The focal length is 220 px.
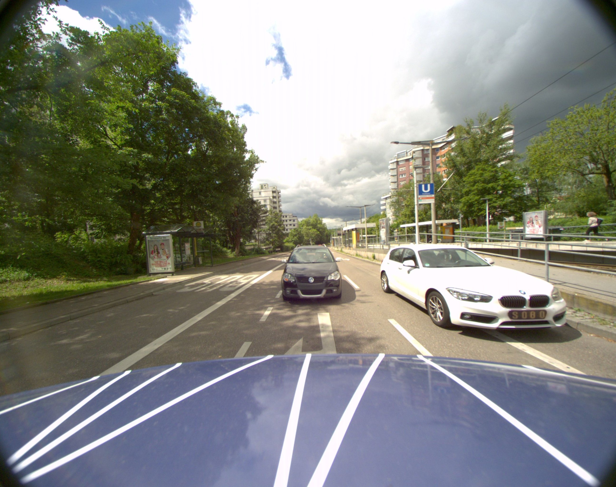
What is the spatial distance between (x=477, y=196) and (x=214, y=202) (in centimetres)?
4503

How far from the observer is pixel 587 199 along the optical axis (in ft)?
96.2

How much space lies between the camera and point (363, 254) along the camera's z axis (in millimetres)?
21096

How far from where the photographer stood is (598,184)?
93.0ft

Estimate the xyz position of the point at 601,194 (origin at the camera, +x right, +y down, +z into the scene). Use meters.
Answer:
(37.86, -6.65, 28.03)

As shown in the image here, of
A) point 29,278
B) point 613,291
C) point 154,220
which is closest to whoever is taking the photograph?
point 613,291

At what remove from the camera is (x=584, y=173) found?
28.3m

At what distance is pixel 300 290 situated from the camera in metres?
5.25

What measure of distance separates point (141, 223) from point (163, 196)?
2.92m

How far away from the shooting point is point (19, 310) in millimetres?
5858

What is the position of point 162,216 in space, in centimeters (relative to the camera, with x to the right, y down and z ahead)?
(-1222, -247, 1804)

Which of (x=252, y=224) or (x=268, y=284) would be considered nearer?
(x=268, y=284)

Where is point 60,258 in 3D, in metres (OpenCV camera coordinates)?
(-13.70, 0.67, 11.89)

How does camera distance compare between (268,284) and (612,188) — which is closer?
(268,284)

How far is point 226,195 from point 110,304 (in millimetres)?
12467

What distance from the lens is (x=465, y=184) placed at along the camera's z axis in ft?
147

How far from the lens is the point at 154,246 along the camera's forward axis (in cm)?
1138

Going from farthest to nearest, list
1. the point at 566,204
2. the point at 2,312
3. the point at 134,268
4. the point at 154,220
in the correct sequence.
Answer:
the point at 566,204 → the point at 154,220 → the point at 134,268 → the point at 2,312

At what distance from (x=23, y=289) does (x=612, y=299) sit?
18135mm

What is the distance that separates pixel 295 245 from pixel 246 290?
61.7 m

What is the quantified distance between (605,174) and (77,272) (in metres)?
45.3

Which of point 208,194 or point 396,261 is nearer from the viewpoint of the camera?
point 396,261

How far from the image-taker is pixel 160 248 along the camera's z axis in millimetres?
11394
